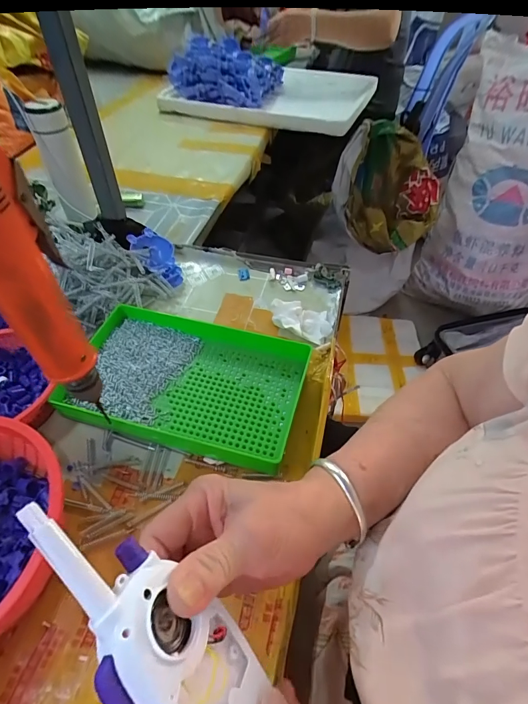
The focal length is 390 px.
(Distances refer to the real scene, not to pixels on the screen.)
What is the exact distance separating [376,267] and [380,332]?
0.780ft

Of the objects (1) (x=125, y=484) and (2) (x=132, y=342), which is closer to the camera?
(1) (x=125, y=484)

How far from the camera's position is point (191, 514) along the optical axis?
234mm

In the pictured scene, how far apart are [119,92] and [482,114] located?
1.02 metres

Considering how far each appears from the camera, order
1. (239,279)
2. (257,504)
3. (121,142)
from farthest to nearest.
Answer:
(121,142) > (239,279) > (257,504)

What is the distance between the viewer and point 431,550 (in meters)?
0.21

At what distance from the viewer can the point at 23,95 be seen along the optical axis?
35.33 inches

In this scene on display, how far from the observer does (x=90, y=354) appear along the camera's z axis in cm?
25.9

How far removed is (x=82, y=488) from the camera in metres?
0.36

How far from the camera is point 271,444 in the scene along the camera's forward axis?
1.246 ft

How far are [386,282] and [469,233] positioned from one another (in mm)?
317

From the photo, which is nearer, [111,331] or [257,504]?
[257,504]

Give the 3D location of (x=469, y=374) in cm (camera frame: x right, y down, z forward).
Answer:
(17.5, 2.0, 32.7)

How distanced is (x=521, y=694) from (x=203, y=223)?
0.73 metres

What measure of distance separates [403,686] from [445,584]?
0.07 metres

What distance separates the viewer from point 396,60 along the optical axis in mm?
1158

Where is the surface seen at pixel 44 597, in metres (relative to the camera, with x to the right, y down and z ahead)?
(-0.171, 0.192, 0.301)

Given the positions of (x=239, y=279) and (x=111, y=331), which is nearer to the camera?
(x=111, y=331)

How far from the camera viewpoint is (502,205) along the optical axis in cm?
112.9

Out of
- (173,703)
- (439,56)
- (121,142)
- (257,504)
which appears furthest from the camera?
(439,56)

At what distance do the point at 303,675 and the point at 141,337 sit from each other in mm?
355

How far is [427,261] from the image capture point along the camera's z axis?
1466 mm

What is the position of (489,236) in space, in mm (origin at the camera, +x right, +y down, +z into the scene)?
(708, -362, 1208)
